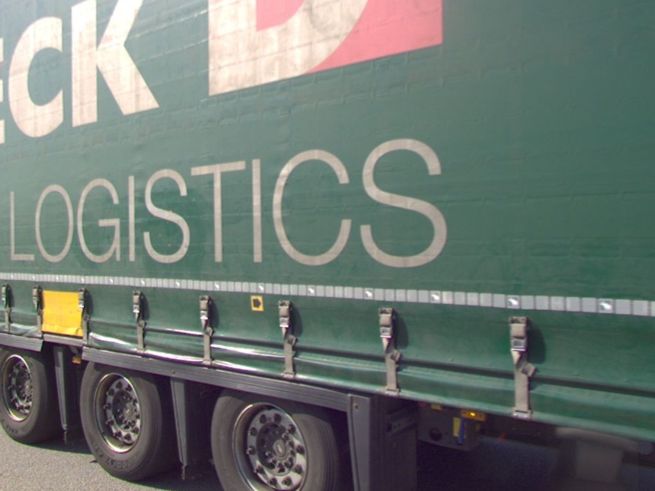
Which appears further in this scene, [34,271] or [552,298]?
[34,271]

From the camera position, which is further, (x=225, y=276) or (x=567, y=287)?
(x=225, y=276)

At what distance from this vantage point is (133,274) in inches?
154

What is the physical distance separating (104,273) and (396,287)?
2209mm

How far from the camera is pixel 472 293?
2591 millimetres

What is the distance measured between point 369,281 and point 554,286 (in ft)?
2.53

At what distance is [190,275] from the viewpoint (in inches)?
138

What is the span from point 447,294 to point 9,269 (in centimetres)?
342

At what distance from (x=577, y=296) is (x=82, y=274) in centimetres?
309

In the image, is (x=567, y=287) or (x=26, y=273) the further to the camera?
(x=26, y=273)

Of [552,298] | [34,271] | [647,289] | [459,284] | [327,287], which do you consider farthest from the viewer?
[34,271]

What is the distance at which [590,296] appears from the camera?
2.39 metres

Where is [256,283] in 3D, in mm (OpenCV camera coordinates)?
(-364, 189, 3208)

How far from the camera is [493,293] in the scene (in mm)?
2566

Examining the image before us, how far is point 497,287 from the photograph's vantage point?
2549mm

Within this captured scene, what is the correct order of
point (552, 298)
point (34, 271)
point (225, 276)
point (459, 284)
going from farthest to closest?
point (34, 271)
point (225, 276)
point (459, 284)
point (552, 298)

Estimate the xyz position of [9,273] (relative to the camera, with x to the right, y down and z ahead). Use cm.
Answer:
(-248, 21, 472)

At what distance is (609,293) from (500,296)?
14.7 inches

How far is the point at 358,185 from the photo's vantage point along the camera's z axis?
299cm

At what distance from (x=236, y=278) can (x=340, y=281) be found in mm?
623

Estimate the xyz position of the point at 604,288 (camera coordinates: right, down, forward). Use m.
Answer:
(0.95, 0.15, 2.37)

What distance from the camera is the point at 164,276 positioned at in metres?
3.64

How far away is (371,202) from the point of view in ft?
9.75
